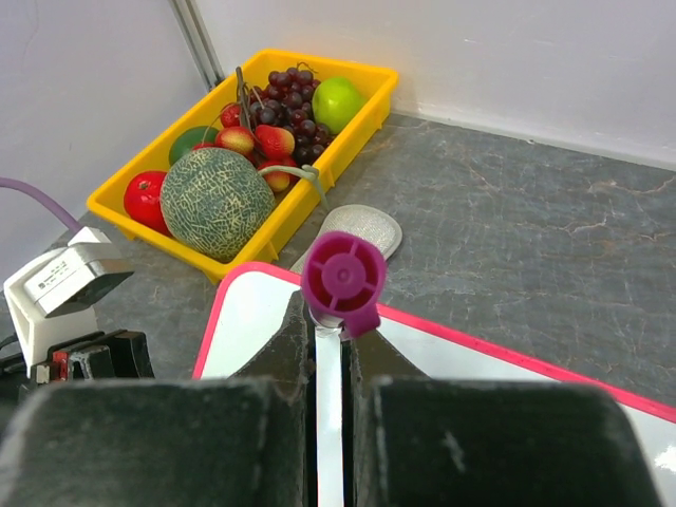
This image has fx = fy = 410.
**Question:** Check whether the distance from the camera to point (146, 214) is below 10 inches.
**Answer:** no

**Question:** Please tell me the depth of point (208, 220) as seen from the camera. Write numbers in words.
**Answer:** sixteen inches

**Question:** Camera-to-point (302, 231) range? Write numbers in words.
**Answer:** nineteen inches

